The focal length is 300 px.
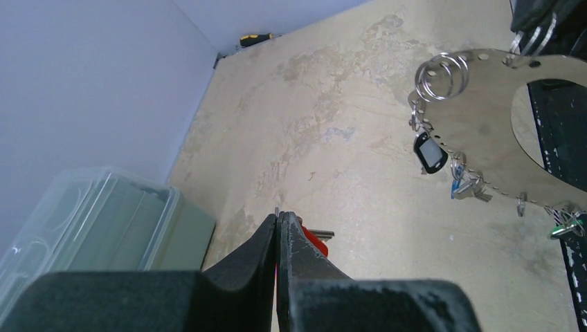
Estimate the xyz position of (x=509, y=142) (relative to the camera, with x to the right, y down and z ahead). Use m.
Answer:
(0.127, -0.015, 0.178)

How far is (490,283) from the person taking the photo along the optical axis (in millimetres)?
306

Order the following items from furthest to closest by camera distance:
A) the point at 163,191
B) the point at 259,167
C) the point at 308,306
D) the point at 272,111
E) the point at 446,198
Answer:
the point at 272,111 > the point at 259,167 > the point at 163,191 > the point at 446,198 > the point at 308,306

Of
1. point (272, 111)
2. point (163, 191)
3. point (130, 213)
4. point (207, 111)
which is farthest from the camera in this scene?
point (207, 111)

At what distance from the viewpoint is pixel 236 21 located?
83.1cm

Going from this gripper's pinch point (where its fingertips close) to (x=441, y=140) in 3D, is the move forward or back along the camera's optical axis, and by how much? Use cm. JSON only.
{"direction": "forward", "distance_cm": 4.6}

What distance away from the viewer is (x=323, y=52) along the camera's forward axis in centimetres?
64.7

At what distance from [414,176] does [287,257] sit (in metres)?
0.352

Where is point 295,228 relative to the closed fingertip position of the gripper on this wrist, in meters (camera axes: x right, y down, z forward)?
(0.007, 0.001, -0.024)

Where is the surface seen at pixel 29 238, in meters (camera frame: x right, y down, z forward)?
(-0.382, 0.102, 0.421)

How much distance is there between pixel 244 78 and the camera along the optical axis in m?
0.769

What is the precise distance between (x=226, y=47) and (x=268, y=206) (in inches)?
24.73

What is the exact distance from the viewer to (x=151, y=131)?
0.725m

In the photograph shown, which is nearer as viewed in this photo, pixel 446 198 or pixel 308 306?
pixel 308 306

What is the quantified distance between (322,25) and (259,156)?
0.361m

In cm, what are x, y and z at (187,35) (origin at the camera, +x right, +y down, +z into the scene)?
(-31.2, -37.6, 84.7)

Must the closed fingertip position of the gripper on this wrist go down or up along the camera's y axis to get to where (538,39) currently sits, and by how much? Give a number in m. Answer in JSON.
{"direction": "up", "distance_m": 0.077}

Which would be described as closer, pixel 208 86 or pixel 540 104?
pixel 540 104

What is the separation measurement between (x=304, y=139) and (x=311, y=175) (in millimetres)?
82

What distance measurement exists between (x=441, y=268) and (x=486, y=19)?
15.75 inches

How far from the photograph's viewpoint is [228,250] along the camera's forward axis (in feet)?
1.675

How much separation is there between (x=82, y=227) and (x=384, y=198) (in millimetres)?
399

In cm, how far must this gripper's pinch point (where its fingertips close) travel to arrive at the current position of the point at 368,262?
27.0

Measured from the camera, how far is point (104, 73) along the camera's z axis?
64.1 centimetres

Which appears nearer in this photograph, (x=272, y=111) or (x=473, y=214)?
(x=473, y=214)

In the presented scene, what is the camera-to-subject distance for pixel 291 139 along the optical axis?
1.856 ft

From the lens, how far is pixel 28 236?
0.427m
